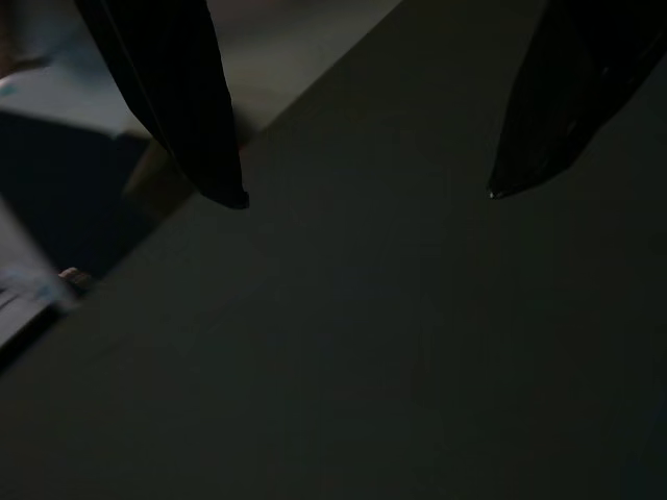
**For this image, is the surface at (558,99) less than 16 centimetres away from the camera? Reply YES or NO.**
YES

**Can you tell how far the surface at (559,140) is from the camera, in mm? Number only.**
81

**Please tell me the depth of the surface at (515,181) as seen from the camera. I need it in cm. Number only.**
10

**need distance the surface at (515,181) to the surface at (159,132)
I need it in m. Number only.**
0.08

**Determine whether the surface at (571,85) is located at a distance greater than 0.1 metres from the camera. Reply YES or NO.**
NO

